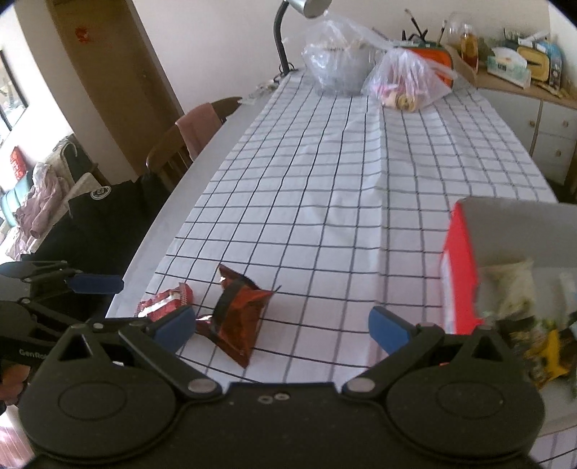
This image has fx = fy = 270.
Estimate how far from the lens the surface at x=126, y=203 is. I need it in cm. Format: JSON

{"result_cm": 73.2}

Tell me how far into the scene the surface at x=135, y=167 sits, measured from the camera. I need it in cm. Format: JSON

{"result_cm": 206.4}

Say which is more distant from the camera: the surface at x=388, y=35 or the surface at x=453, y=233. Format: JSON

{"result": "surface at x=388, y=35"}

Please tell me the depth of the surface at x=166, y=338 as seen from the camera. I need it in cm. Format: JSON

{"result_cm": 9.4}

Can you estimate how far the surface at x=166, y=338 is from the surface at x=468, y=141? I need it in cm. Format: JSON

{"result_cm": 59.3}

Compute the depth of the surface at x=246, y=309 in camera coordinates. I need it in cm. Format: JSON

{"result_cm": 28.3}

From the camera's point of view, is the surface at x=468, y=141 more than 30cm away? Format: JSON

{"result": true}

